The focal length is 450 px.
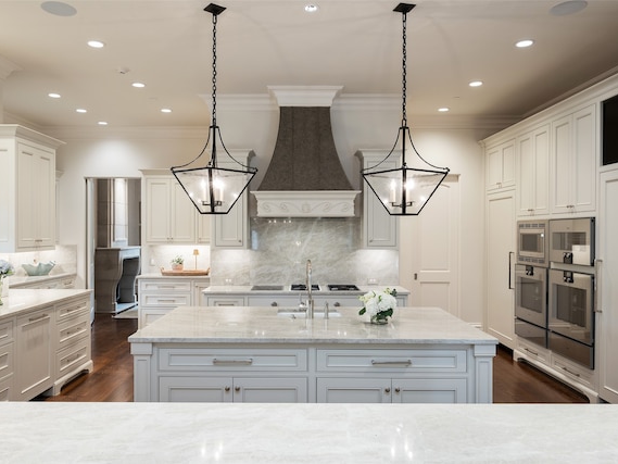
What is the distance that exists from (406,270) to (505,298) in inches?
50.1

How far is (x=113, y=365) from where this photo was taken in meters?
4.90

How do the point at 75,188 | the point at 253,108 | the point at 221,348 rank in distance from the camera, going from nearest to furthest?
the point at 221,348 → the point at 253,108 → the point at 75,188

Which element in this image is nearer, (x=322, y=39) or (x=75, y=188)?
(x=322, y=39)

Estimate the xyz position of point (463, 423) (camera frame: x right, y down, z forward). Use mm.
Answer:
(438, 543, 1266)

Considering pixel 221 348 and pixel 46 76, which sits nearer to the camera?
pixel 221 348

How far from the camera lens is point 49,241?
15.0 ft

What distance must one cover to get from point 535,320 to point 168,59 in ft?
14.3

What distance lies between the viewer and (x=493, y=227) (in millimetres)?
5669

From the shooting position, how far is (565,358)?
4103mm

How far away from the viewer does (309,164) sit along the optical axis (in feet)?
15.8

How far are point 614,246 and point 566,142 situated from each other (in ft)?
3.60

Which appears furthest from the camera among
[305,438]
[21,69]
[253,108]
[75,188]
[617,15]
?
[75,188]

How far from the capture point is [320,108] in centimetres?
489

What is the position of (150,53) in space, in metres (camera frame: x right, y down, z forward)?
(-1.38, -1.55, 3.88)

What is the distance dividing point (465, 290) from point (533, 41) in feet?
11.0

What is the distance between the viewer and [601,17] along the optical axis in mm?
3196

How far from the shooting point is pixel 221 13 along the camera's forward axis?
125 inches

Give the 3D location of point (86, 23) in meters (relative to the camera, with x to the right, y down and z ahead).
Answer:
(-1.65, -1.54, 3.31)

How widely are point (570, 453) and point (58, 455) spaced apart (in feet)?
4.07

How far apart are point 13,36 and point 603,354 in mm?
5365

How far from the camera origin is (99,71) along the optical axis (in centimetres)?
432
